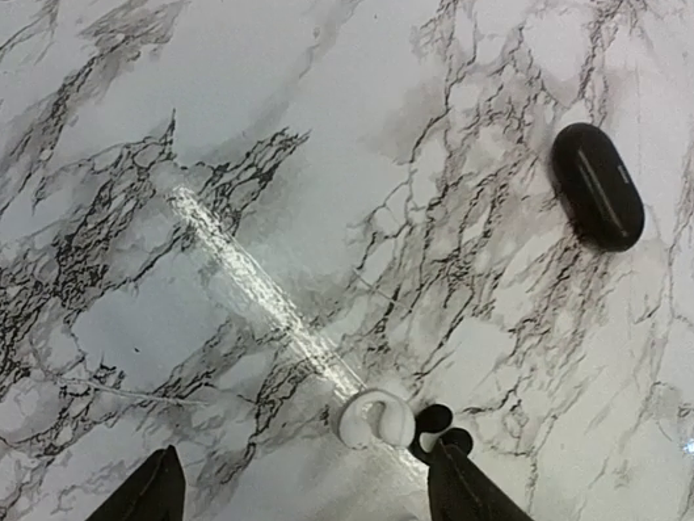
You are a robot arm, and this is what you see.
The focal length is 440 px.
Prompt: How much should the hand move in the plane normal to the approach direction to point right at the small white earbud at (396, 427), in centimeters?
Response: right by 3.6cm; down by 4.6cm

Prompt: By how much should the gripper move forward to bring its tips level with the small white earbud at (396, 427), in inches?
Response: 2.1in

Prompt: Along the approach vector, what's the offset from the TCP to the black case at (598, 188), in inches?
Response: 4.2in

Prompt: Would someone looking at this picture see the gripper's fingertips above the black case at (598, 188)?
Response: no

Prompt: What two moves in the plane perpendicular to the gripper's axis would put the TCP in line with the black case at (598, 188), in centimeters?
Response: right by 13.6cm; up by 3.8cm

